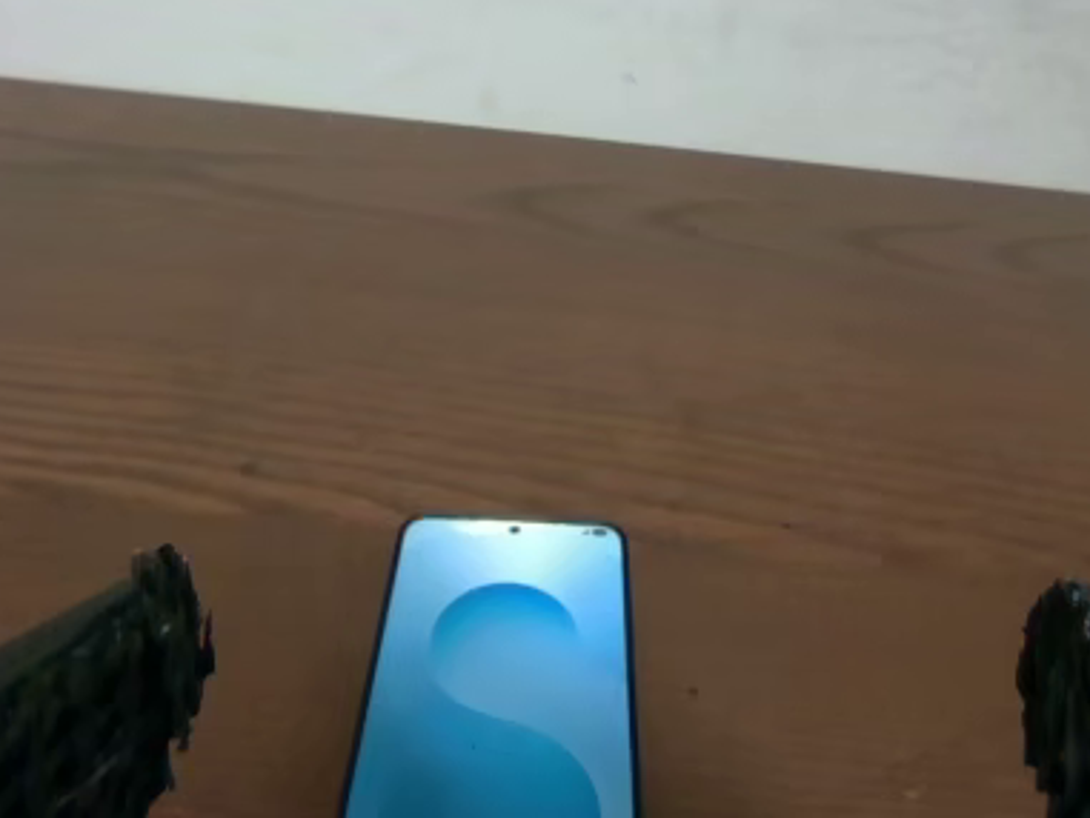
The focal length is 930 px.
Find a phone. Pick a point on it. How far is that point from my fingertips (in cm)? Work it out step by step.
Where the fingertips would meet: pixel (605, 633), depth ≈ 9.5 cm
Phone: pixel (496, 722), depth ≈ 24.9 cm
Ahead = object depth - fingertip depth = 24.9 - 9.5 = 15.4 cm
Right of the fingertips ≈ -3.1 cm
Down from the fingertips ≈ 7.9 cm
Total distance = sqrt(ahead^2 + right^2 + down^2) = sqrt(15.4^2 + (-3.1)^2 + 7.9^2) = 17.6 cm
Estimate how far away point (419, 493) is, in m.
0.329
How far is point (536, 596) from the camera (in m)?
0.286
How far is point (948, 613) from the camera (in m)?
0.309
